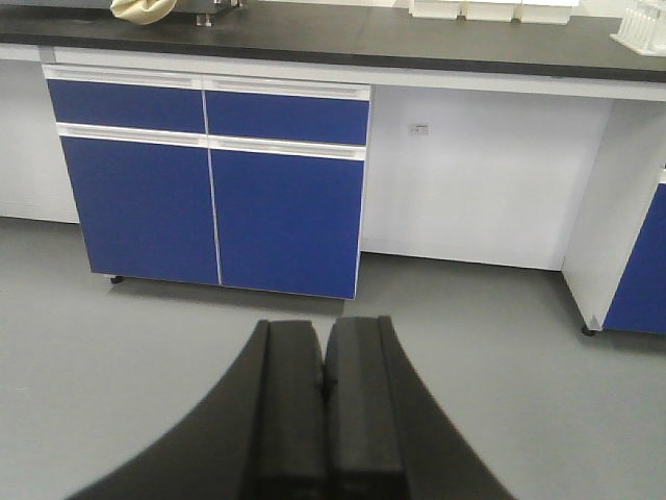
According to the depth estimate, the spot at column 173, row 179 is 4.4 feet from the camera.
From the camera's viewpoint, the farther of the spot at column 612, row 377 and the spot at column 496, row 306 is the spot at column 496, row 306.
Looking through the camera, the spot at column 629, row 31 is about 4.1 feet away.
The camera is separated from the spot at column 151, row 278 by 4.9 feet.
